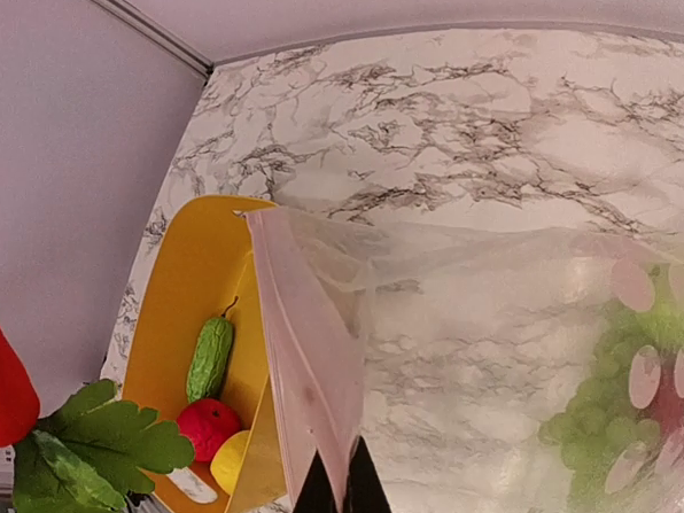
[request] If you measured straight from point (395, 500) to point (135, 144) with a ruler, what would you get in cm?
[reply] Roughly 74.8cm in a straight line.
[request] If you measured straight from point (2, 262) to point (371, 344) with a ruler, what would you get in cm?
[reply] Roughly 64.7cm in a straight line.
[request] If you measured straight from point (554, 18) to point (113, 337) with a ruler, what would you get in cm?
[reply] Roughly 85.7cm in a straight line.
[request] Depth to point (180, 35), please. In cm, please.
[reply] 67.2cm or so.
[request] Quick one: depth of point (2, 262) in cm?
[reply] The camera is 51.9cm from point (2, 262).
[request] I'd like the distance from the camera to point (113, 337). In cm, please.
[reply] Somewhere near 65.5cm.
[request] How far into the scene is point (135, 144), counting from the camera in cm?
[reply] About 69.6cm from the camera.
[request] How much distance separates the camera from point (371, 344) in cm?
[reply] Around 37.4cm.
